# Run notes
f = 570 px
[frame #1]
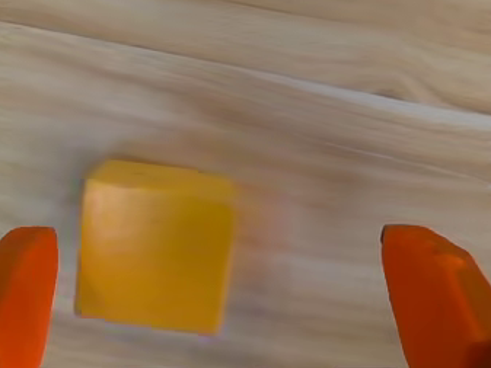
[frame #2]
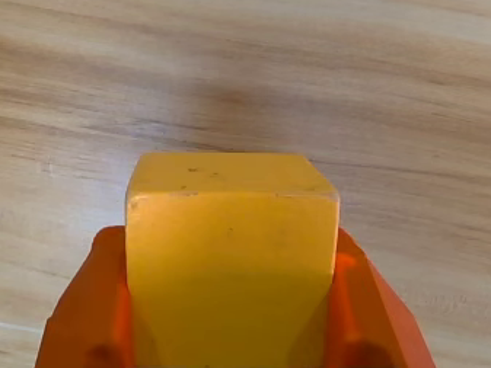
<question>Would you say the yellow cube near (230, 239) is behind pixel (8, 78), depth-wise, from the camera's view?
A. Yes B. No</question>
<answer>B. No</answer>
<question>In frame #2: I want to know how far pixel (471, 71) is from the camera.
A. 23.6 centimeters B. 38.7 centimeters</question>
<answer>A. 23.6 centimeters</answer>
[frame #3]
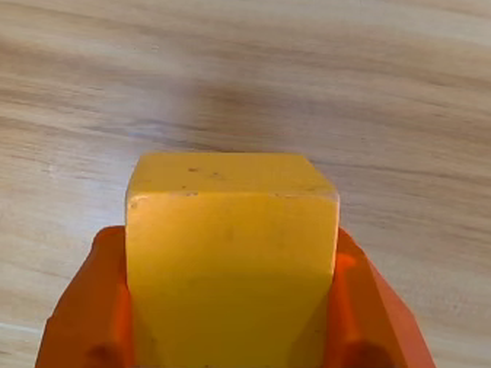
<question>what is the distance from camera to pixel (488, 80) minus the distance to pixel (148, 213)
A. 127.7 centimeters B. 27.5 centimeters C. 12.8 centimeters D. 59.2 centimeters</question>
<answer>C. 12.8 centimeters</answer>
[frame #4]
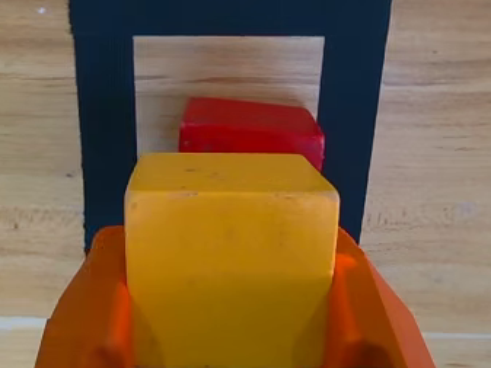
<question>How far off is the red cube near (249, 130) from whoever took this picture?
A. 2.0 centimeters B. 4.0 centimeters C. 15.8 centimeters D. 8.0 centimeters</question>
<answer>C. 15.8 centimeters</answer>
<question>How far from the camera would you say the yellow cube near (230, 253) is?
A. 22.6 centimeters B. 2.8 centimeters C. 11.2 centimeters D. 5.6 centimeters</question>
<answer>C. 11.2 centimeters</answer>
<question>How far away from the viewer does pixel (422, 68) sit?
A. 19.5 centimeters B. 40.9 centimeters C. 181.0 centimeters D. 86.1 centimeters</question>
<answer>A. 19.5 centimeters</answer>
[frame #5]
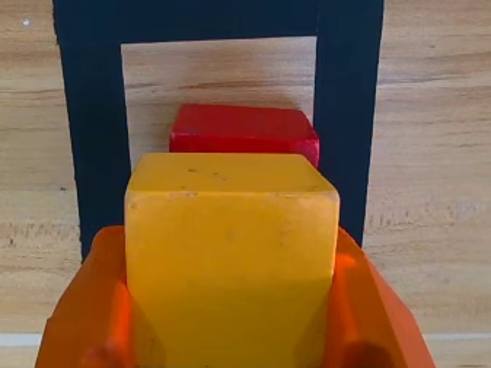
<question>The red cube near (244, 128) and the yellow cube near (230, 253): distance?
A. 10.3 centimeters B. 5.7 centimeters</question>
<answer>B. 5.7 centimeters</answer>
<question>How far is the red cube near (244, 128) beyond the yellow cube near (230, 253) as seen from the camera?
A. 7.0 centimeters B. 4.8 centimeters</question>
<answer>B. 4.8 centimeters</answer>
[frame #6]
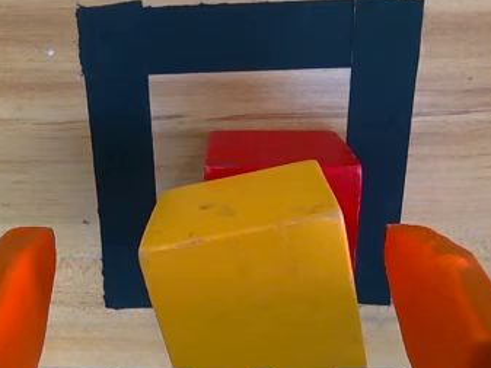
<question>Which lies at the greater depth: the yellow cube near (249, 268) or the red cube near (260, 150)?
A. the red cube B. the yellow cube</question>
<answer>A. the red cube</answer>
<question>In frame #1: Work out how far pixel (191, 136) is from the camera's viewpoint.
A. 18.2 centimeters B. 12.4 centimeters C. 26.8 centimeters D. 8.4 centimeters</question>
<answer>A. 18.2 centimeters</answer>
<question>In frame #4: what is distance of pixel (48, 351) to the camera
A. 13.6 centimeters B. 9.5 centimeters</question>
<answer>B. 9.5 centimeters</answer>
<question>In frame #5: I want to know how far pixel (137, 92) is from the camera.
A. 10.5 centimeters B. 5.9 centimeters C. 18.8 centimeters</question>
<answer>C. 18.8 centimeters</answer>
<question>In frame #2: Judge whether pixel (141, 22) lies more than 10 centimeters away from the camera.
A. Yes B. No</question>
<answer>A. Yes</answer>
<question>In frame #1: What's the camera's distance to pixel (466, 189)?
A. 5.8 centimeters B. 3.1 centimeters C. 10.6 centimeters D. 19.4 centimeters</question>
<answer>D. 19.4 centimeters</answer>
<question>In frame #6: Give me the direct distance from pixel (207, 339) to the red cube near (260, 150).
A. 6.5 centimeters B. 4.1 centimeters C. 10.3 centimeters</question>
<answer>A. 6.5 centimeters</answer>
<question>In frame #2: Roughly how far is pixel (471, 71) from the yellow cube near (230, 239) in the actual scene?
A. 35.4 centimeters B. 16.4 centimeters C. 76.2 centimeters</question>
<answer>B. 16.4 centimeters</answer>
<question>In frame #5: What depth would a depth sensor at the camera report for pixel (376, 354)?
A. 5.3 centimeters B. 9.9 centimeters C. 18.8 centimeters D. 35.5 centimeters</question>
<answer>B. 9.9 centimeters</answer>
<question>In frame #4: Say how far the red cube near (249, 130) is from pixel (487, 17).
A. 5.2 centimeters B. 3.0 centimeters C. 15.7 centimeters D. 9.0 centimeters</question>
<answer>D. 9.0 centimeters</answer>
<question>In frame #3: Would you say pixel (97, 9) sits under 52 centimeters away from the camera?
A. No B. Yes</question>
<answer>B. Yes</answer>
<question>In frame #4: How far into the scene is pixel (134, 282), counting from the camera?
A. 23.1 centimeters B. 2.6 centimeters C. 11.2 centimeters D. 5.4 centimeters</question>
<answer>C. 11.2 centimeters</answer>
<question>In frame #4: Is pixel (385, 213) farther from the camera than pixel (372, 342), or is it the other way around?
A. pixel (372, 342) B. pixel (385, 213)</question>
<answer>B. pixel (385, 213)</answer>
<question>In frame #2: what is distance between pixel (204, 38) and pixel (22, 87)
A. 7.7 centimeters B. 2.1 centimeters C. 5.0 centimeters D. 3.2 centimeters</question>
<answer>A. 7.7 centimeters</answer>
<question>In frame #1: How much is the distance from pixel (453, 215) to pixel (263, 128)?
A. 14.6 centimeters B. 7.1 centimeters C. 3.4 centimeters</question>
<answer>B. 7.1 centimeters</answer>
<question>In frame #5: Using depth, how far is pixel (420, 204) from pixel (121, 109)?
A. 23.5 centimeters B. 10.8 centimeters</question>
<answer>B. 10.8 centimeters</answer>
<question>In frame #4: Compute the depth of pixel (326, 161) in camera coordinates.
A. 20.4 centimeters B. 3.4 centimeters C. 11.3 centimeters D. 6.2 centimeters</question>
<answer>A. 20.4 centimeters</answer>
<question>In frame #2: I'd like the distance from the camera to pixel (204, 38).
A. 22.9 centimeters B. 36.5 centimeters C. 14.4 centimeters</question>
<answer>A. 22.9 centimeters</answer>
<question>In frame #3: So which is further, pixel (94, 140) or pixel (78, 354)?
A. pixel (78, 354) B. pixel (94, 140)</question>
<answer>B. pixel (94, 140)</answer>
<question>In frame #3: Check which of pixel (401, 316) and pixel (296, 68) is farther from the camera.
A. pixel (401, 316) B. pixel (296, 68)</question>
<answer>B. pixel (296, 68)</answer>
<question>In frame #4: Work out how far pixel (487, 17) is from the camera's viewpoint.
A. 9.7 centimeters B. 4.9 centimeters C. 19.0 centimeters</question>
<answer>C. 19.0 centimeters</answer>
